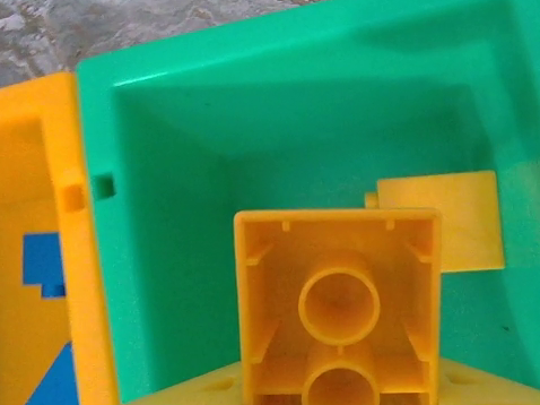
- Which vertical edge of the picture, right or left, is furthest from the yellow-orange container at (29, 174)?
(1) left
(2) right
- (2) right
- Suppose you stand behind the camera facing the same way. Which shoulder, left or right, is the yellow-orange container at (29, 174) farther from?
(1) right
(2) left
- (1) right
